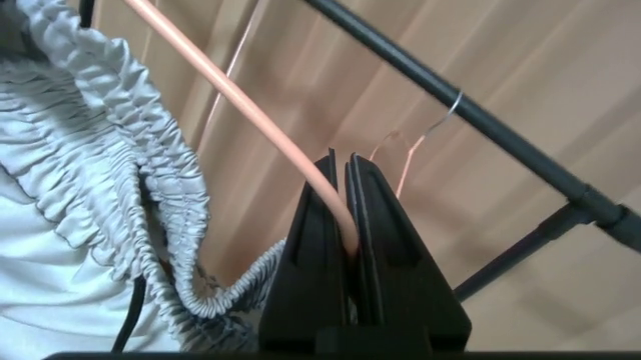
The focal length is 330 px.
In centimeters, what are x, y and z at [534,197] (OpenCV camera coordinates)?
(39.2, 2.7, 58.8)

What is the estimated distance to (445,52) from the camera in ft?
1.70

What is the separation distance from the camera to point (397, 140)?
24.34 inches

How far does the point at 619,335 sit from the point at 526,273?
0.706 ft

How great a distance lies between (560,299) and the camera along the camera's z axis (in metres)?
0.66

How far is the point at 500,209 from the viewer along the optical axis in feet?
2.02

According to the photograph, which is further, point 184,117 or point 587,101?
point 184,117

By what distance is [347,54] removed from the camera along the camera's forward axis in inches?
22.12

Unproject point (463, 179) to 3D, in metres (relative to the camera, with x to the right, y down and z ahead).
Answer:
(0.273, -0.006, 0.614)

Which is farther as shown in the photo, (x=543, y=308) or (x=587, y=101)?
(x=543, y=308)

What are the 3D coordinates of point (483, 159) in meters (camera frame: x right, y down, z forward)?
(0.297, -0.042, 0.586)

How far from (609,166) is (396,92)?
0.37 m

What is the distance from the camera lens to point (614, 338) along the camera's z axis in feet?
2.14

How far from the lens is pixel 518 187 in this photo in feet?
1.93

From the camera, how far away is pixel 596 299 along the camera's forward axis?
637mm

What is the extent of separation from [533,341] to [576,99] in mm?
545

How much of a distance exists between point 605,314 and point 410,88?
1.973 feet

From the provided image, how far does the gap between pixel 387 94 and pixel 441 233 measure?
0.31m

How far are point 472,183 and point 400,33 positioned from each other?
0.997 feet

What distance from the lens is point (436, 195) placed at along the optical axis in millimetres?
644
